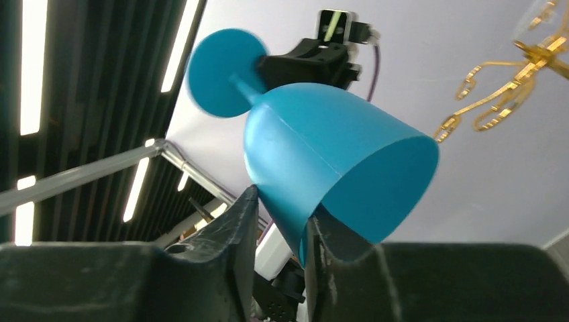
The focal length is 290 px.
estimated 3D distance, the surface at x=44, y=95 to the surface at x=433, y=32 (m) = 2.02
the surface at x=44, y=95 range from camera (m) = 1.67
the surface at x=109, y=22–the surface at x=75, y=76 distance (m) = 0.39
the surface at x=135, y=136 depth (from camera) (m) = 2.51
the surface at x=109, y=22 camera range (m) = 1.75
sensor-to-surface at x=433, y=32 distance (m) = 0.58
